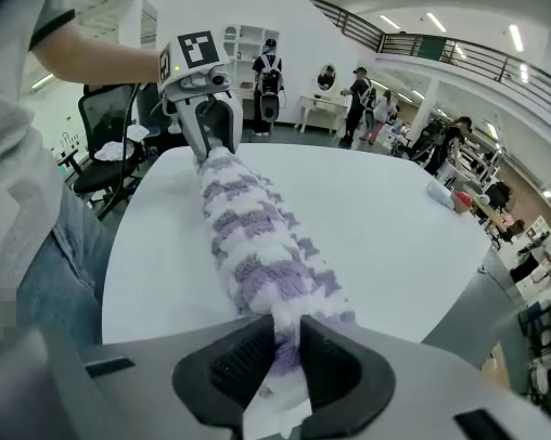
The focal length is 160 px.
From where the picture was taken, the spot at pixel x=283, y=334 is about 9.7 centimeters away.
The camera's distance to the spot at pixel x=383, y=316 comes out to 16.8 centimeters.
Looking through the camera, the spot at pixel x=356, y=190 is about 38.5 centimeters away.
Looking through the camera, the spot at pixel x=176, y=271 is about 18.6 centimeters away.
